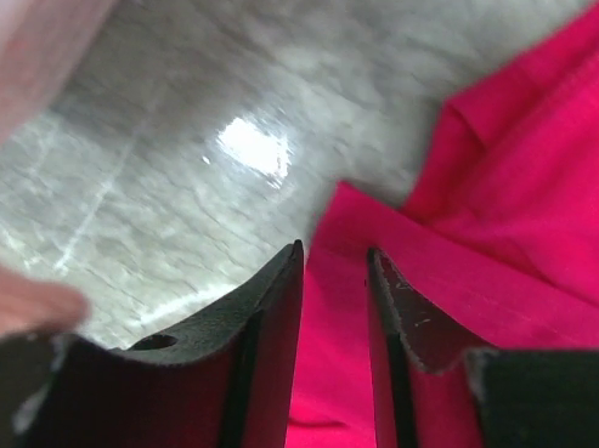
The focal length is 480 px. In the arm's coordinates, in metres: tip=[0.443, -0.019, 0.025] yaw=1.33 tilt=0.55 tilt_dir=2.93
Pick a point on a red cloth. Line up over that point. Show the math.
Red cloth: pixel (571, 215)
Spot straight below the gripper: (335, 245)
Gap right in the image: about 0.073 m
Gap up in the image: about 0.015 m
Image right, in the arm's axes = (cos(yaw), sin(yaw)) = (cos(1.33), sin(1.33)) = (0.238, 0.971)
Image up, in the arm's axes = (-sin(yaw), cos(yaw)) = (-0.971, 0.238)
Move = gap right * image right + gap up * image up = 0.073 * (0.238, 0.971) + 0.015 * (-0.971, 0.238) = (0.003, 0.074) m
Target = tip + move = (0.443, -0.019) + (0.003, 0.074) = (0.446, 0.055) m
Length of the move = sqrt(0.003^2 + 0.074^2) = 0.074 m
Already lined up (within 0.02 m)? 0.074 >= 0.02, so no
